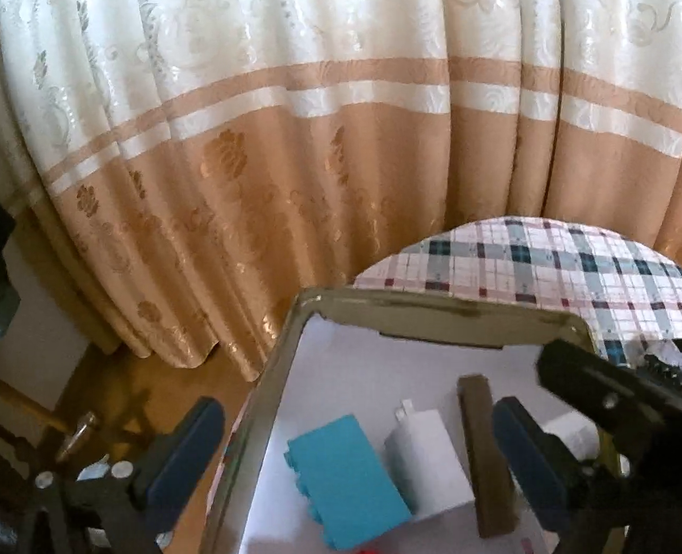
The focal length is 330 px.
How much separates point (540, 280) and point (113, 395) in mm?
1251

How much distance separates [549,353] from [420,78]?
0.324 metres

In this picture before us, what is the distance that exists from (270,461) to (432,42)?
39.3cm

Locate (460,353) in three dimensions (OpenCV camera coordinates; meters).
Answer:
(0.084, 0.052, 0.211)

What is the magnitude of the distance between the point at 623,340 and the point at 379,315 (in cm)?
22.2

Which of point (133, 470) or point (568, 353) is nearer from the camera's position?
point (133, 470)

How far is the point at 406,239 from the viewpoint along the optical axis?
49.2 centimetres

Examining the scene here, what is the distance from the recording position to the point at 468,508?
0.132m

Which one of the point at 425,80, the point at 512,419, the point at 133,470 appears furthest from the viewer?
the point at 425,80

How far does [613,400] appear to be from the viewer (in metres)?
0.059

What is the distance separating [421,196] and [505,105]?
6.45 inches

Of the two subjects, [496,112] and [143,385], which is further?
[143,385]

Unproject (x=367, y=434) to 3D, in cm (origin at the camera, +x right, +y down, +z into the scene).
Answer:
(1.5, 9.3, 17.4)

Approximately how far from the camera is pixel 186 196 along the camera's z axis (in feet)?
1.717

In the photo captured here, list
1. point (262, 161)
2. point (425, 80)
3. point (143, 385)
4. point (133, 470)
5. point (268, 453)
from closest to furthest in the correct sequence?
point (133, 470) → point (268, 453) → point (425, 80) → point (262, 161) → point (143, 385)

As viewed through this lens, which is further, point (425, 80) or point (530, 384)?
point (425, 80)

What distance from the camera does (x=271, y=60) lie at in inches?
14.89

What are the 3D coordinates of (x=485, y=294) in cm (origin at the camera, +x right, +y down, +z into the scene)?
(12.4, 1.4, 25.8)

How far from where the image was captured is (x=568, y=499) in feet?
0.154

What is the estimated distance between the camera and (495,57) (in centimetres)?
26.5

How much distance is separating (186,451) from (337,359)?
144 mm

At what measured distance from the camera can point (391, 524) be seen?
112mm

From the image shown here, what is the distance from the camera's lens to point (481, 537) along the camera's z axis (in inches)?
4.55
